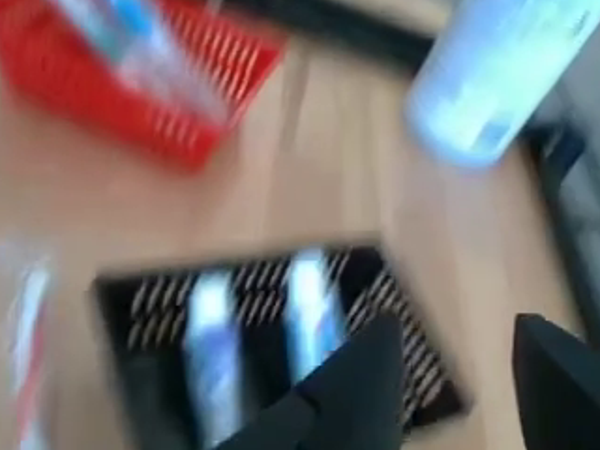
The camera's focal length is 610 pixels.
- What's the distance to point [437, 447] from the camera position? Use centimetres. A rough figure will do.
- 33 centimetres.
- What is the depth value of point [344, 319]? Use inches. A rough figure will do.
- 14 inches.
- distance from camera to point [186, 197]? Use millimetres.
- 398 millimetres.
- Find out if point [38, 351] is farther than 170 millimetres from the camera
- Yes.
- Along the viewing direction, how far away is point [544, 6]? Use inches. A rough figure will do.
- 16 inches.
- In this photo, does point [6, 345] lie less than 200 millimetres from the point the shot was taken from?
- No.
